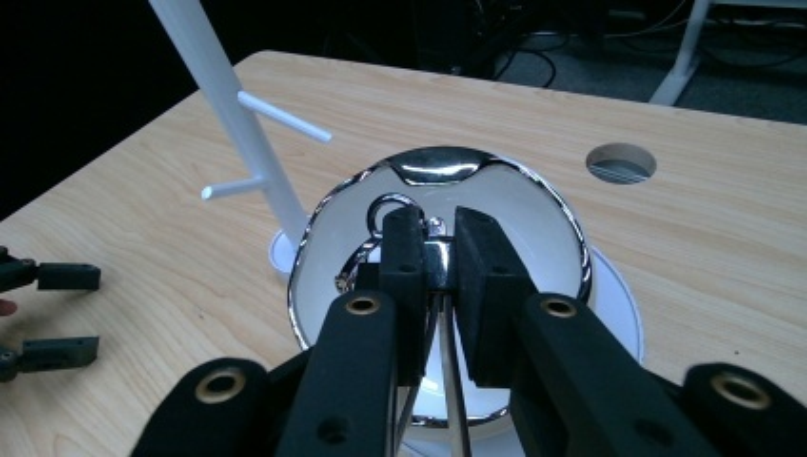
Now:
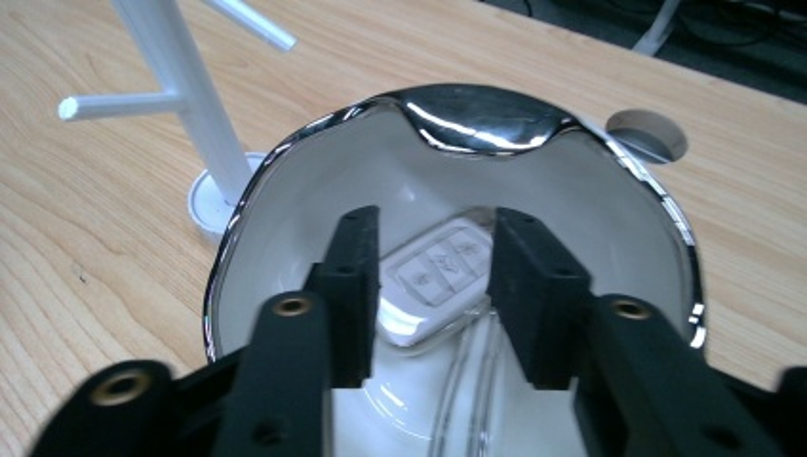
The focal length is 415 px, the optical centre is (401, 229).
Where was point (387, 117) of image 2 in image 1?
[386, 173]
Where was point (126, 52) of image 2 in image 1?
[218, 157]
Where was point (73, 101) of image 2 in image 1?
[209, 188]
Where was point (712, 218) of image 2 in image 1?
[678, 220]
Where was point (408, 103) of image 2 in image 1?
[395, 163]
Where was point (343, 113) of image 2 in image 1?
[360, 175]
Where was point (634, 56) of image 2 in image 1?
[608, 101]
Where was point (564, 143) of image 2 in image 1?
[495, 173]
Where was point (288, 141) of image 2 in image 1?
[329, 195]
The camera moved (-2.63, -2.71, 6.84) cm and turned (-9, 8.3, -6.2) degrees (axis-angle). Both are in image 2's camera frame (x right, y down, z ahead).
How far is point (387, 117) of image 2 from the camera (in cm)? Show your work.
In image 1: (386, 173)
Lens distortion: small
Without the rotation = (386, 173) rotated by (9, -8.3, 6.2) degrees = (334, 98)
Shift in x = 334 - 387 = -53 px
Pixels from centre = 334 - 401 = -67 px
Depth = (focal length * move right - pixels from centre * move ahead) / shift = (415 * (-2.63) - (-67) * 6.84) / (-53) = (-1091.45 - (-458.28)) / (-53) = -633.17 / (-53) = 11.9 cm
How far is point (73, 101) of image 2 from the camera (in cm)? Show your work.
In image 1: (209, 188)
Lens distortion: small
Without the rotation = (209, 188) rotated by (9, -8.3, 6.2) degrees = (132, 87)
Shift in x = 132 - 73 = 59 px
Pixels from centre = 132 - 401 = -269 px
Depth = (focal length * move right - pixels from centre * move ahead) / shift = (415 * (-2.63) - (-269) * 6.84) / 59 = (-1091.45 - (-1839.96)) / 59 = 748.51 / 59 = 12.7 cm
